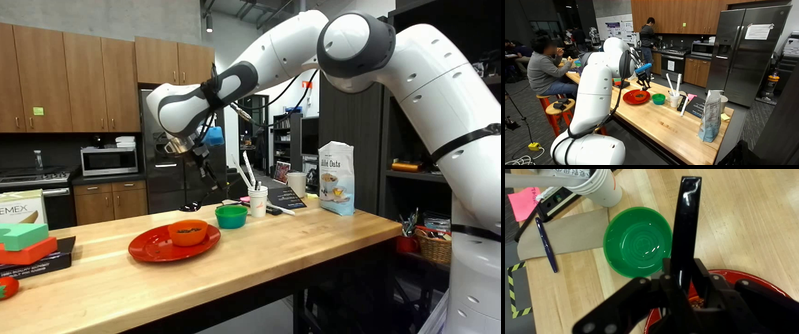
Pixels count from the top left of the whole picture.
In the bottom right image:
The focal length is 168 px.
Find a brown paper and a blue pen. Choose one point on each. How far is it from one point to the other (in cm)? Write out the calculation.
Brown paper: pixel (576, 230), depth ≈ 36.6 cm
Blue pen: pixel (546, 244), depth ≈ 37.0 cm
Offset across the image ≈ 7.3 cm
Depth offset = 37.0 - 36.6 = 0.4 cm
Total distance = sqrt(offset across the image^2 + depth offset^2) = sqrt(7.3^2 + 0.4^2) = 7.3 cm
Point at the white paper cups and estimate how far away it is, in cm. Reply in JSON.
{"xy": [608, 193], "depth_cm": 30.3}
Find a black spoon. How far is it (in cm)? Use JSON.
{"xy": [686, 221], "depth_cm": 15.1}
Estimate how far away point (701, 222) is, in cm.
31.2
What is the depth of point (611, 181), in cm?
29.4
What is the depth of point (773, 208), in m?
0.287
